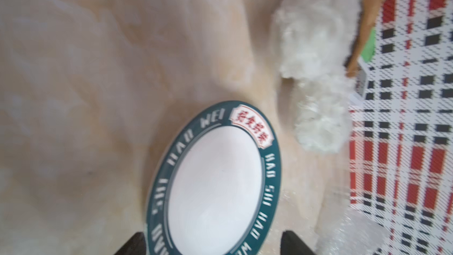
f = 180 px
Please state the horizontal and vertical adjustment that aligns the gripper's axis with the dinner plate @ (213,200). 0.1 cm to the right, 5.0 cm down
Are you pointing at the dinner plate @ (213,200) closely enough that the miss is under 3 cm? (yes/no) no
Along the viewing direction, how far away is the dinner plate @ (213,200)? 18.8 cm
